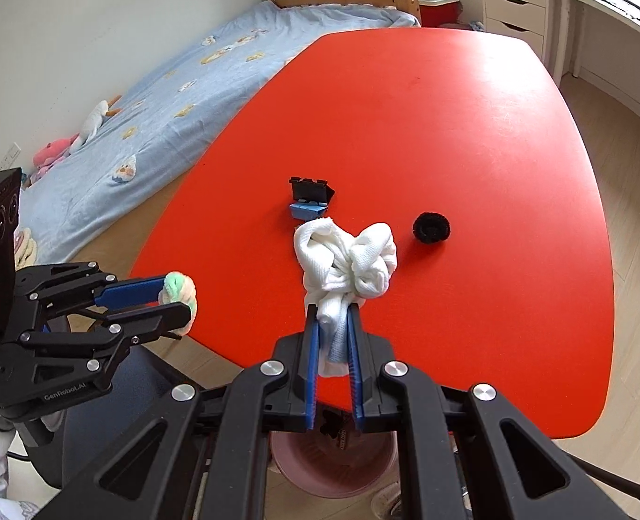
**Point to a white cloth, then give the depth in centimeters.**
(346, 263), 11.3 centimeters

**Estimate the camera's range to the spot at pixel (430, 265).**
Approx. 21.7 centimeters.

